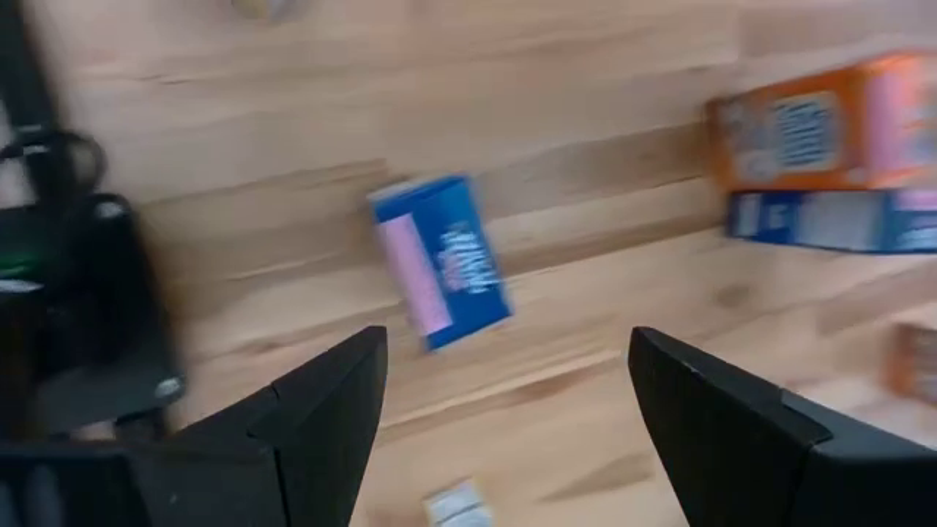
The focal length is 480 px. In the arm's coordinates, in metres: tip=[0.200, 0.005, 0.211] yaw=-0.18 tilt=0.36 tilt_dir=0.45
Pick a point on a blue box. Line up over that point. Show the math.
Blue box: at (437, 248)
Spot straight below the gripper: (423, 278)
Error right in the image ≈ 0.007 m
Error up in the image ≈ 0.013 m
Image right, in the arm's axes = (cos(yaw), sin(yaw)) = (cos(-0.18), sin(-0.18)) = (0.984, -0.179)
Image up, in the arm's axes = (-sin(yaw), cos(yaw)) = (0.179, 0.984)
Move = error right × image right + error up × image up = 0.007 × (0.984, -0.179) + 0.013 × (0.179, 0.984) = (0.009, 0.012) m
Goal = tip + move = (0.200, 0.005) + (0.009, 0.012) = (0.209, 0.017) m
Length of the move = √(0.009² + 0.012²) = 0.015 m
Lined up before moving (within 0.02 m)? 0.015 < 0.02, so yes
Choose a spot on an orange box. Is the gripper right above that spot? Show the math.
Orange box: at (822, 132)
Spot straight below the gripper: (423, 278)
Error right in the image ≈ 0.261 m
Error up in the image ≈ 0.076 m
Image right, in the arm's axes = (cos(yaw), sin(yaw)) = (cos(-0.18), sin(-0.18)) = (0.984, -0.179)
Image up, in the arm's axes = (-sin(yaw), cos(yaw)) = (0.179, 0.984)
Move = error right × image right + error up × image up = 0.261 × (0.984, -0.179) + 0.076 × (0.179, 0.984) = (0.270, 0.028) m
Goal = tip + move = (0.200, 0.005) + (0.270, 0.028) = (0.470, 0.033) m
Length of the move = √(0.270² + 0.028²) = 0.271 m
Lined up (within 0.02 m)? 0.271 ≥ 0.02, so no
